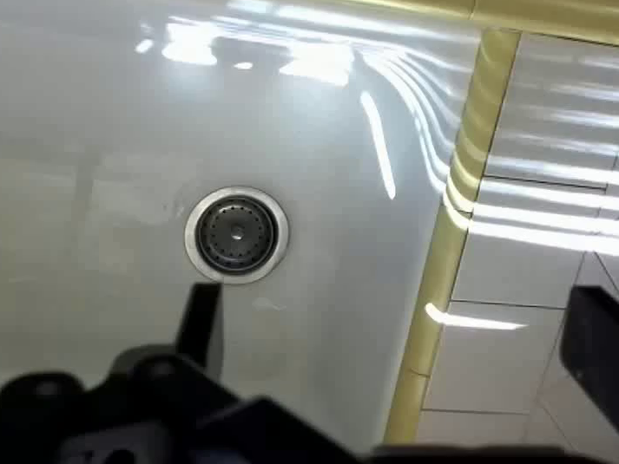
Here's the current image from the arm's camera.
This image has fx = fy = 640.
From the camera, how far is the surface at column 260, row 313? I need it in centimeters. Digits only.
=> 71.8
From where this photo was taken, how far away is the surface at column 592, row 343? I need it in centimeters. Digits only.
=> 14.9
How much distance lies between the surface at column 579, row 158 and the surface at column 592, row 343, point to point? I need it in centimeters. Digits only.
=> 41.1
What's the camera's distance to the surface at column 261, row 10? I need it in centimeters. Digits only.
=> 46.3
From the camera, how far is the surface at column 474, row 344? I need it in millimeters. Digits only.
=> 569
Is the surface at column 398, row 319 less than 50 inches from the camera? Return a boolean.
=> True
